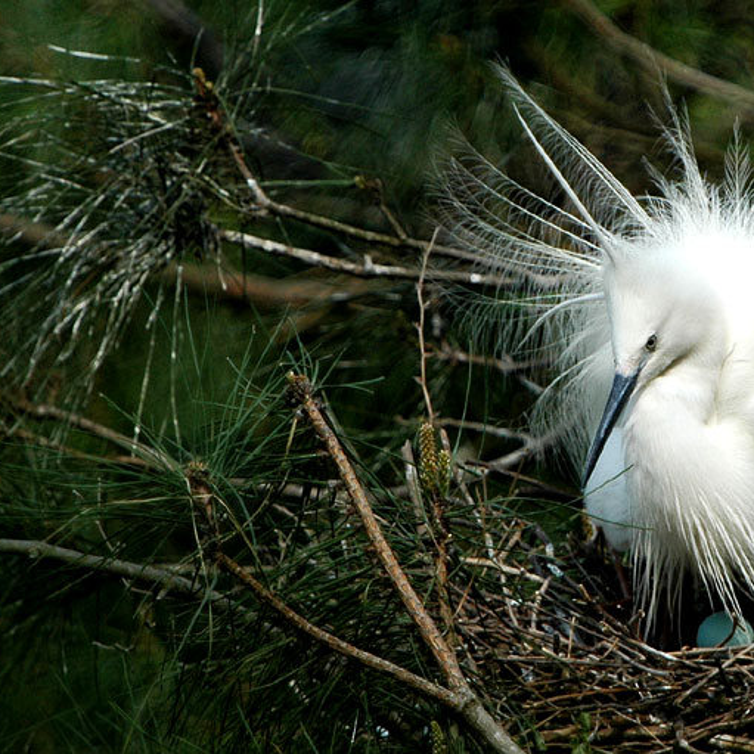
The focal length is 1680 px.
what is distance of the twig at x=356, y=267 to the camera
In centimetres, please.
115.5 cm.
